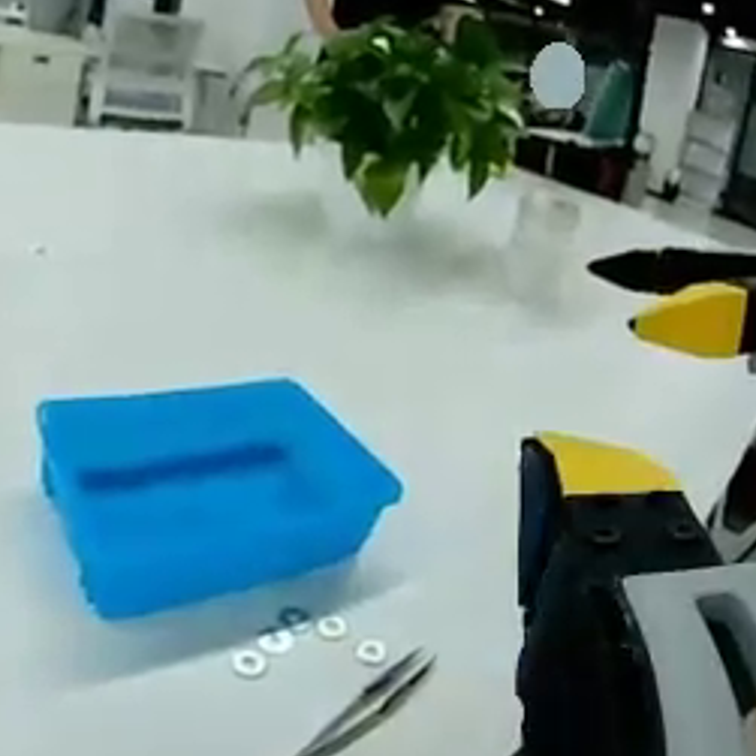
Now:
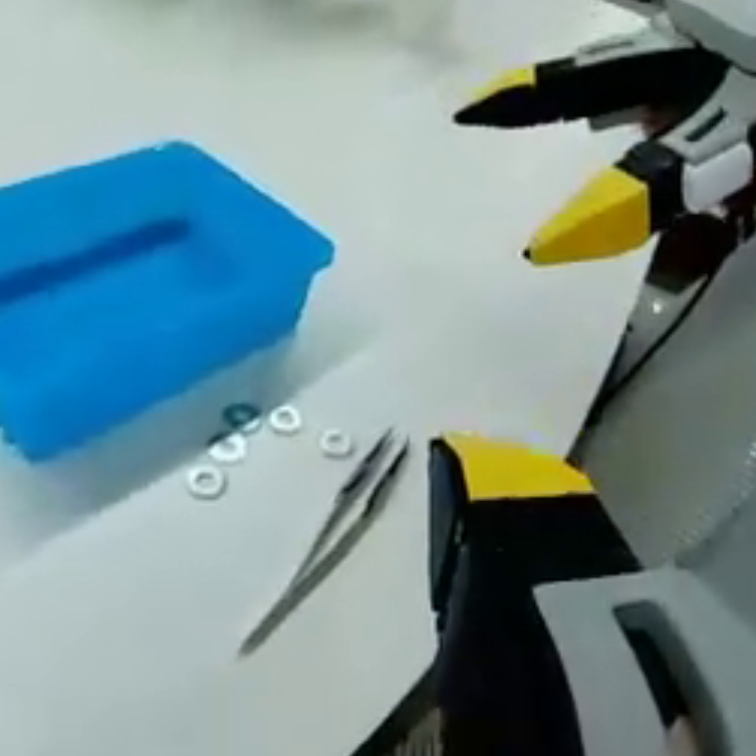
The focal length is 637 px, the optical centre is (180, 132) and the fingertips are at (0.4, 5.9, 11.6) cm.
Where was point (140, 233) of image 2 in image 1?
[238, 452]
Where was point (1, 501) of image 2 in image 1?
[73, 644]
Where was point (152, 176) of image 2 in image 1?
[258, 406]
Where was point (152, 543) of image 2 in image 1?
[193, 702]
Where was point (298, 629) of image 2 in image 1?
out of view
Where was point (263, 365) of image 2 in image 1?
[322, 580]
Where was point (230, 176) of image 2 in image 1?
[326, 416]
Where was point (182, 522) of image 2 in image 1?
[222, 691]
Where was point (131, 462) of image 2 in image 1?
[189, 636]
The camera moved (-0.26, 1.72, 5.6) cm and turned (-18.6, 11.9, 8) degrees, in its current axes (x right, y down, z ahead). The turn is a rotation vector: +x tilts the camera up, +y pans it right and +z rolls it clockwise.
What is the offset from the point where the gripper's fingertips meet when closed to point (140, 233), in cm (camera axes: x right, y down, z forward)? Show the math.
Same point in image 1: (238, 452)
Lens distortion: too large to triangulate
Depth ≈ 35.5 cm
Right of the camera = (x − centre x) × depth ÷ focal length = (140 − 180) × 35.5 ÷ 637 = -2.2 cm
Down from the camera = (y − centre y) × depth ÷ focal length = (233 − 132) × 35.5 ÷ 637 = 5.6 cm
Offset = (right, down, depth) − fingertips = (-2.2, 5.6, 35.5) − (0.4, 5.9, 11.6) = (-2.6, -0.3, 23.9) cm
Would the fingertips close on that exact spot? no
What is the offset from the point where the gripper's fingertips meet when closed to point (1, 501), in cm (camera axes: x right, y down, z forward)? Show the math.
Same point in image 1: (73, 644)
Lens distortion: too large to triangulate
Depth ≈ 20.4 cm
Right of the camera ≈ -6.8 cm
Down from the camera ≈ 13.9 cm
Offset = (right, down, depth) − fingertips = (-6.8, 13.9, 20.4) − (0.4, 5.9, 11.6) = (-7.2, 8.0, 8.8) cm
Would the fingertips close on that exact spot? no
